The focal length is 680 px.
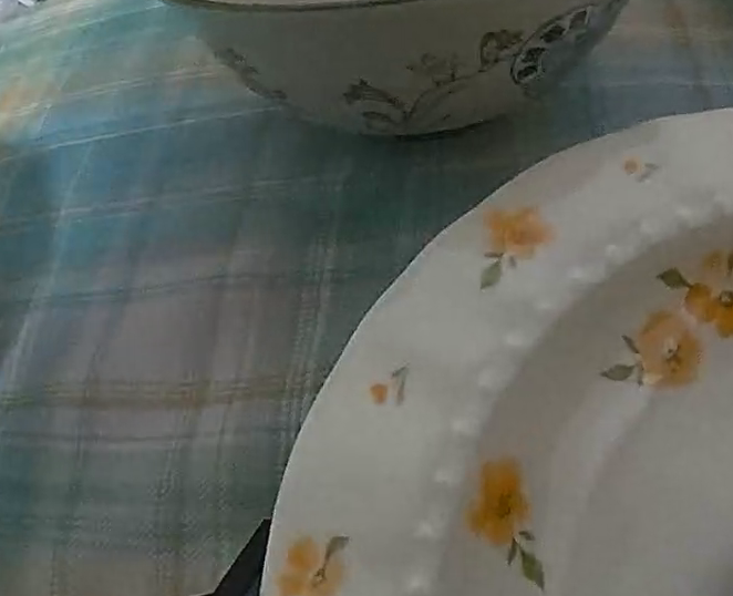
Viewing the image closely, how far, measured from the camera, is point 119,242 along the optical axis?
0.603 ft

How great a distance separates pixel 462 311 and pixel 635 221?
0.04 m

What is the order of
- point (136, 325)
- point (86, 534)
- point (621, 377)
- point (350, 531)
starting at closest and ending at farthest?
point (350, 531), point (621, 377), point (86, 534), point (136, 325)

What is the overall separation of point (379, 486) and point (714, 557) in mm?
62

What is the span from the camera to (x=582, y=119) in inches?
6.86

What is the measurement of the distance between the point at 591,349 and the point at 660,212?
29mm

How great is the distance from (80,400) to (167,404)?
1.04 inches

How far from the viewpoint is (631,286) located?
0.379 ft

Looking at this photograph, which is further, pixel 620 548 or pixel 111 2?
pixel 111 2

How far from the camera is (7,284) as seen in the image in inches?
7.36

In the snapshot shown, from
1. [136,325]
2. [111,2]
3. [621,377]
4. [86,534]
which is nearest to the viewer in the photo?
[621,377]

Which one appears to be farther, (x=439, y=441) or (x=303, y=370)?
(x=303, y=370)

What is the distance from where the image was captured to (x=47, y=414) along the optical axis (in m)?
0.16

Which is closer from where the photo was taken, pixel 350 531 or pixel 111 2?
pixel 350 531

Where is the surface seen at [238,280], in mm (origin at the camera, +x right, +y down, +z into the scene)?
(-32, -4, 167)

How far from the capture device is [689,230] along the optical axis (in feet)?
0.38

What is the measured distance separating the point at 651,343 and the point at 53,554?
13.9cm

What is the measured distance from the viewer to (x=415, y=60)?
0.389 feet

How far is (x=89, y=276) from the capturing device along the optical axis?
180 mm

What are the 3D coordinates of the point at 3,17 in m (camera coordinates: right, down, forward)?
(-0.191, -0.140, 0.290)

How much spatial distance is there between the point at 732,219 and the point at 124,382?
0.14 m

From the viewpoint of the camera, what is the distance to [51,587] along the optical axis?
13.5 cm

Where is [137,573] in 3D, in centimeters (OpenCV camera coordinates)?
(-5.2, 5.7, 13.3)
